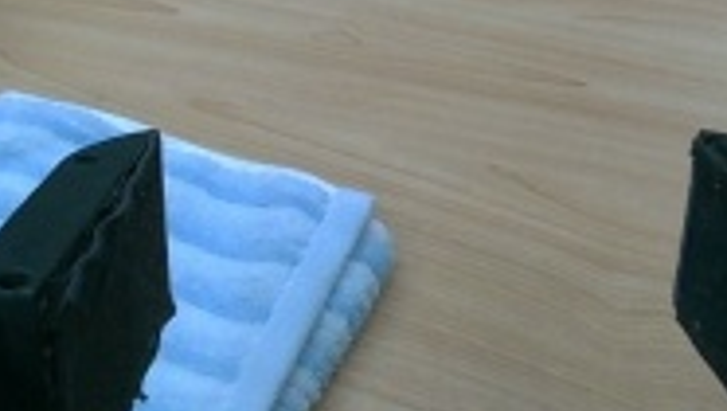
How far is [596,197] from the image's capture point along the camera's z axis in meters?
0.287

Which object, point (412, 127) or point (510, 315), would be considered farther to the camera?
point (412, 127)

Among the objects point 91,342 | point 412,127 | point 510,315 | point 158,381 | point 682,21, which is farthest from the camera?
point 682,21

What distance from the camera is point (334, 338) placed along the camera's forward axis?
235 mm

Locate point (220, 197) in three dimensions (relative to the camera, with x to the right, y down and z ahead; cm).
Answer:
(-4.5, -0.3, 26.5)

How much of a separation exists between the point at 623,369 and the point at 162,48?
0.709 ft

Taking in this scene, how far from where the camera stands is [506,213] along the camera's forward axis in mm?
283

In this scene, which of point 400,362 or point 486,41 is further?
point 486,41

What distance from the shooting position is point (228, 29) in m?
0.355

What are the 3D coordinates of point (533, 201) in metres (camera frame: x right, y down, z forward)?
(0.057, -0.002, 0.286)

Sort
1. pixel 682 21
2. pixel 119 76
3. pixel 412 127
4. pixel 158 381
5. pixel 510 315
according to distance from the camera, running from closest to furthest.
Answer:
pixel 158 381 < pixel 510 315 < pixel 412 127 < pixel 119 76 < pixel 682 21

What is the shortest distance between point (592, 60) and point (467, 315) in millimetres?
137

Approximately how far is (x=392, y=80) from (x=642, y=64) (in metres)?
0.101

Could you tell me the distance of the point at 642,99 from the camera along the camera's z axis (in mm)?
322

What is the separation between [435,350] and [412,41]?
14.9cm

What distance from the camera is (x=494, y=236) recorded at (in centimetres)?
27.6

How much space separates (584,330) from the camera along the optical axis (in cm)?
25.2

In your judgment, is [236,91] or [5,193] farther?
[236,91]

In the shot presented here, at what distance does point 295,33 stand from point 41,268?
0.965ft

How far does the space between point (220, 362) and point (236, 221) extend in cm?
4.9

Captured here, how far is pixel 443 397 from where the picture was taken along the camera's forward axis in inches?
9.32

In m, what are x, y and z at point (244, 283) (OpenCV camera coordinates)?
(-0.034, 0.022, 0.242)

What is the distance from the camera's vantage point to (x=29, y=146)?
278 mm
